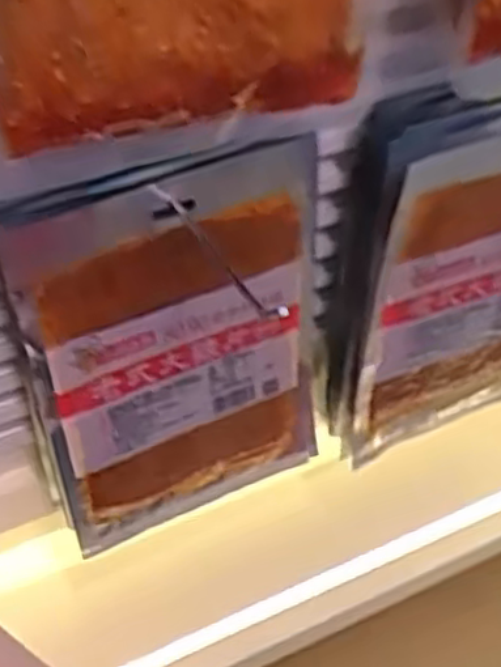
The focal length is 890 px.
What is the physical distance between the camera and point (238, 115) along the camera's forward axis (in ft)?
1.316

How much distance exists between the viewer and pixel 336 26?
0.389m

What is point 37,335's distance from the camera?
467 millimetres

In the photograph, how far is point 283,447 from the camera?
0.616 m

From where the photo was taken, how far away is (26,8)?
1.097ft

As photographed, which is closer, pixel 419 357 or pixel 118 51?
pixel 118 51

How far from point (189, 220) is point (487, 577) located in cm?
40.0

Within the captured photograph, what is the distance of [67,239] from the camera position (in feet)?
1.454

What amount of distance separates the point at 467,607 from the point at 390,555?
8.1cm

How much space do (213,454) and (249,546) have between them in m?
0.146

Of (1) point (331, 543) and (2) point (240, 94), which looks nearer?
(2) point (240, 94)

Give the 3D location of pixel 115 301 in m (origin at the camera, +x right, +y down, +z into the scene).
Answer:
(-0.070, -0.014, 0.481)

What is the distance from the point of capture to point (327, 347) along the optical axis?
637 millimetres

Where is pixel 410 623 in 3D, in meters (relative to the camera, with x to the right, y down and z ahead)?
(0.126, 0.228, 0.668)

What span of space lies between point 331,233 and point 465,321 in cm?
10.9

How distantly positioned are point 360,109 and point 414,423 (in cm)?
23.4

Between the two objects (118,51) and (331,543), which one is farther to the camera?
(331,543)

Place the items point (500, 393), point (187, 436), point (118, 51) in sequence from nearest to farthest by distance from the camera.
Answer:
point (118, 51), point (187, 436), point (500, 393)

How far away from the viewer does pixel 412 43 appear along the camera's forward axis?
0.500 metres

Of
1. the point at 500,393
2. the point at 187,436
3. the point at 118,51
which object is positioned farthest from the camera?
the point at 500,393

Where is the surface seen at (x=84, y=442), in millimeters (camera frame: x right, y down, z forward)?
(-97, 66, 522)

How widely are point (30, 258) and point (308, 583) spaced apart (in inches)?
13.06

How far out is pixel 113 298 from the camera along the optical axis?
0.479 metres
